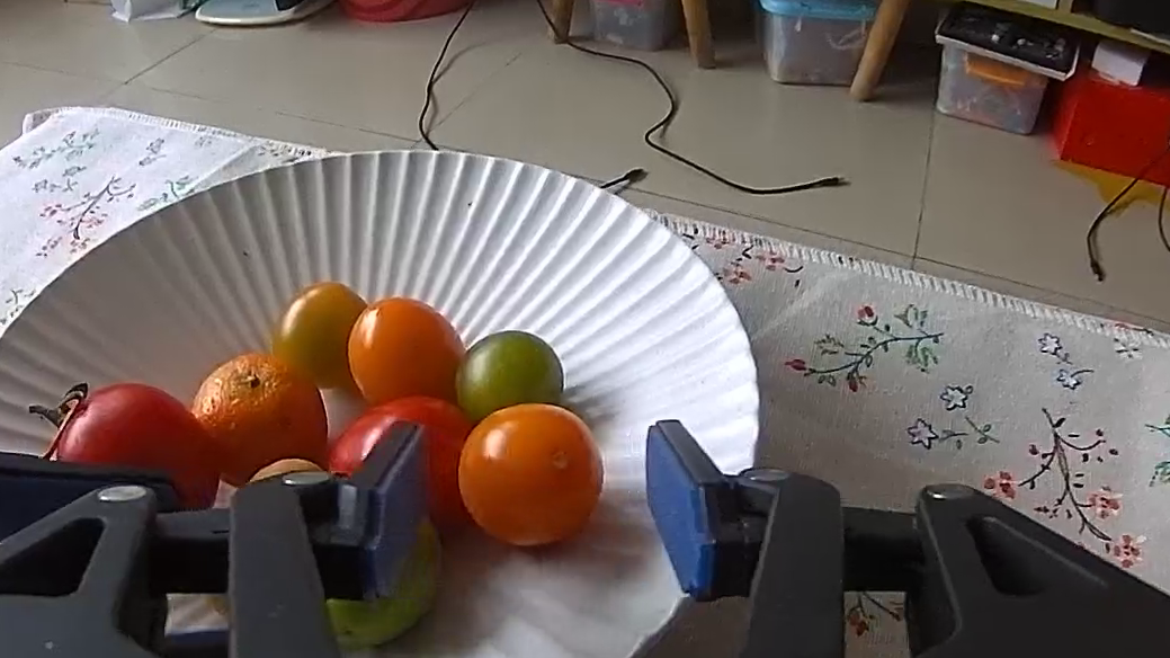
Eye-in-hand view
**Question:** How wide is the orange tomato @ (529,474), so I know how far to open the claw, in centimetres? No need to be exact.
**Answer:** Around 3 centimetres.

